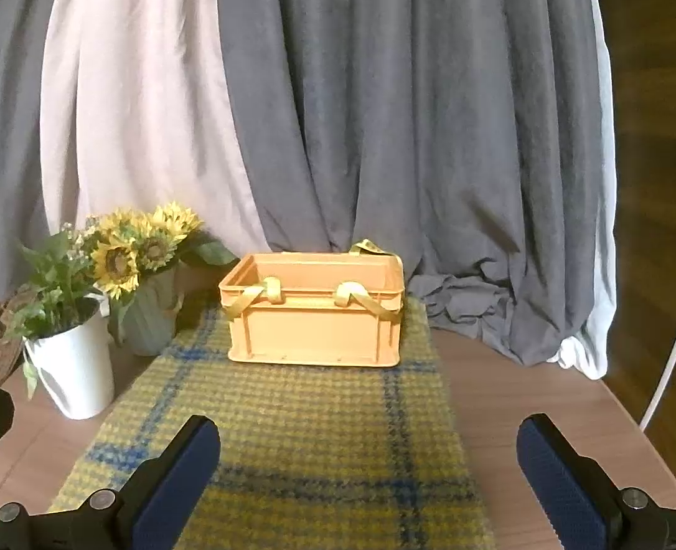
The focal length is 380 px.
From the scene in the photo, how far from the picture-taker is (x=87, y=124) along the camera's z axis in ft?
2.046

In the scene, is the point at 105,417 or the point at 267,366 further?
the point at 267,366

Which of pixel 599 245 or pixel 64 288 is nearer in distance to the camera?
pixel 64 288

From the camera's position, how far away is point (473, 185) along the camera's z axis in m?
0.615

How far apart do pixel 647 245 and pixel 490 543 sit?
18.92 inches

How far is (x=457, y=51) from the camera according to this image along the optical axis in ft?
1.799

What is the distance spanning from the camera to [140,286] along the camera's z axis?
0.584m

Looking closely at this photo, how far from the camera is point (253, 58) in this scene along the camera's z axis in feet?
1.994

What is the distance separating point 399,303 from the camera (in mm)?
570

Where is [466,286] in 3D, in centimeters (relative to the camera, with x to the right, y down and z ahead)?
(25.9, 2.0, 74.1)

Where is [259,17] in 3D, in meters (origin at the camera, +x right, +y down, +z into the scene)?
(-0.150, -0.466, 0.568)

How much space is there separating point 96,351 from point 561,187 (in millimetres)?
744

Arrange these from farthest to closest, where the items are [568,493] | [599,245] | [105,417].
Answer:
[599,245] > [105,417] > [568,493]

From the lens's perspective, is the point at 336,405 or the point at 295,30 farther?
the point at 295,30

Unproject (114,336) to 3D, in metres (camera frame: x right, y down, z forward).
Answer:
(-0.363, 0.090, 0.538)

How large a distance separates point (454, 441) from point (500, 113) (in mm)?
503

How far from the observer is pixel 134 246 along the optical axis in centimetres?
52.0

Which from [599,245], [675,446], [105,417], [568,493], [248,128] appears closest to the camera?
[568,493]

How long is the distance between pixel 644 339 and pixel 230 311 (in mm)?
660

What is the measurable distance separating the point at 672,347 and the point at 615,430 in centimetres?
15.1

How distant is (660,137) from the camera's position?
1.257ft

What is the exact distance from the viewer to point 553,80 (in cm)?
47.1

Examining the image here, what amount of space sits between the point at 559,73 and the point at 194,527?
78.7 cm
